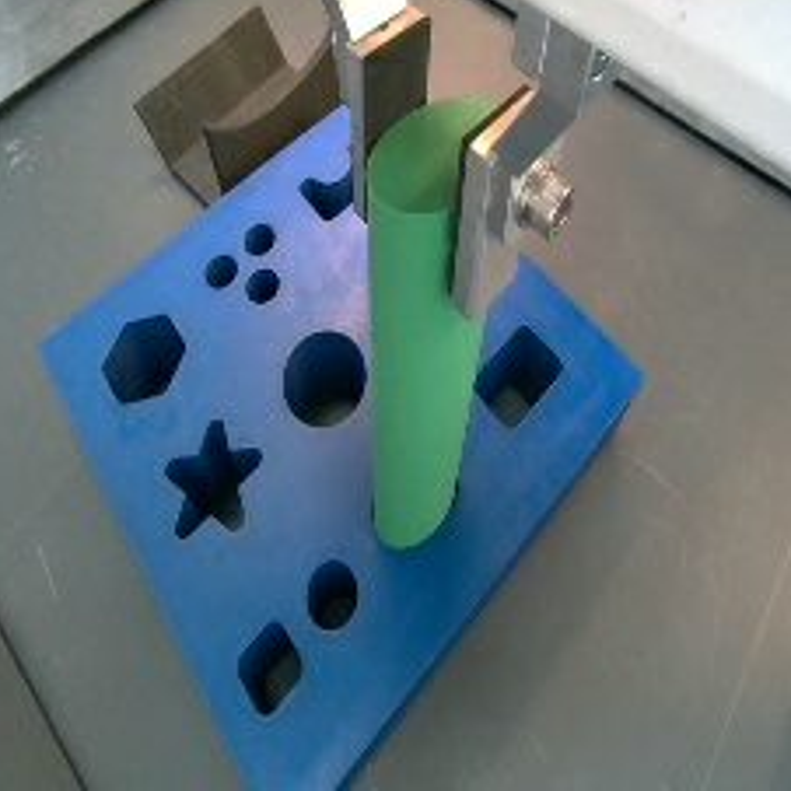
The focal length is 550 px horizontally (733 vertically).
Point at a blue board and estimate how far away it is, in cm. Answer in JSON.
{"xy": [250, 607], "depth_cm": 23.6}
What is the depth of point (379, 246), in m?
0.147
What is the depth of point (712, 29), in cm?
7.0
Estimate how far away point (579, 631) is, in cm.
27.6
